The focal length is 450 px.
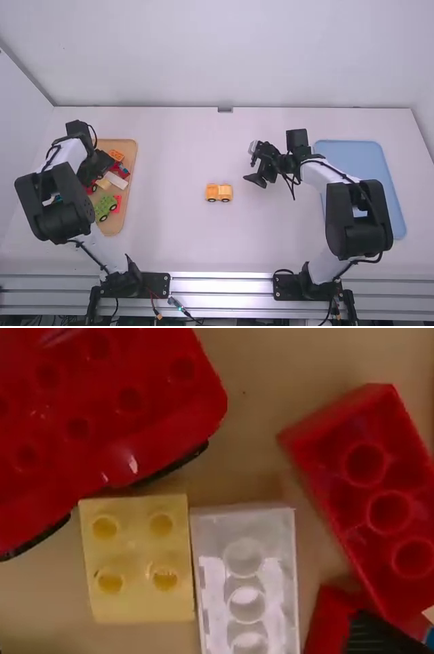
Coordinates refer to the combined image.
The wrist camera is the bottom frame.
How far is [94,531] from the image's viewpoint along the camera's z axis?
0.129 metres

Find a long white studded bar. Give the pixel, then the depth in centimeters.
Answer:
(248, 622), 14.4 centimeters

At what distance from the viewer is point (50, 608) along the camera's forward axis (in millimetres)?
158

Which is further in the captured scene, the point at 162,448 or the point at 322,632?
the point at 322,632

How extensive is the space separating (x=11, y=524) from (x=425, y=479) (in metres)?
0.117

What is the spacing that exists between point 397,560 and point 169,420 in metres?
0.079

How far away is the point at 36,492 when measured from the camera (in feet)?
0.400

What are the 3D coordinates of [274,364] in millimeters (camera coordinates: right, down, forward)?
(18, -40, 142)

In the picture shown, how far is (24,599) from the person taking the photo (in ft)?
0.512

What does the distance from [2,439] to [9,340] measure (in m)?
0.028

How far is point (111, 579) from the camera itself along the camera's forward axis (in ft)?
0.440

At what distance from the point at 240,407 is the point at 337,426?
33 mm

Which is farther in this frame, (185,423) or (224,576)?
(224,576)

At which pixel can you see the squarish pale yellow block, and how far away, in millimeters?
[138,559], 132 millimeters

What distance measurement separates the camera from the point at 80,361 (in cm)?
11.6

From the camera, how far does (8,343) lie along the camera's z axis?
0.380ft

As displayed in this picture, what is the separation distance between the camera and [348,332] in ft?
0.463

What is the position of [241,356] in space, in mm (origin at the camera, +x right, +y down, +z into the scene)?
(8, -43, 141)
